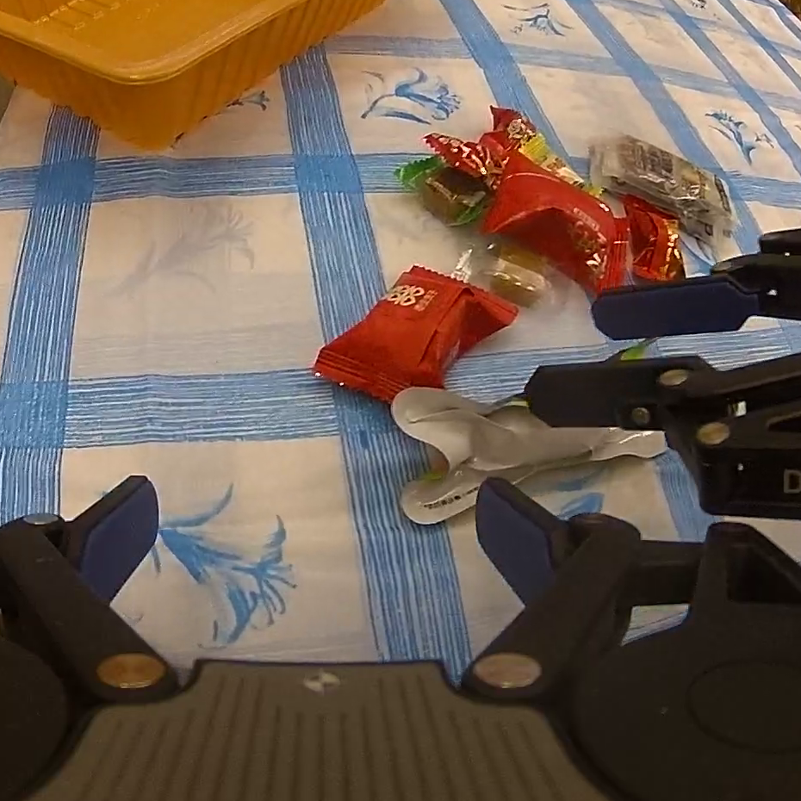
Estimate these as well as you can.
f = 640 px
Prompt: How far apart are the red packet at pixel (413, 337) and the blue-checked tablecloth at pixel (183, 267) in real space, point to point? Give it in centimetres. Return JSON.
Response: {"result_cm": 10}

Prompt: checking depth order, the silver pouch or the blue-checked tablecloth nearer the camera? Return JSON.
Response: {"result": "silver pouch"}

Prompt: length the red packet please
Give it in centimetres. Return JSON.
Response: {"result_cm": 6}

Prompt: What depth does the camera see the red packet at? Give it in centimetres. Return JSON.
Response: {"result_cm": 21}

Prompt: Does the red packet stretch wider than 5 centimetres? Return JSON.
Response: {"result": false}

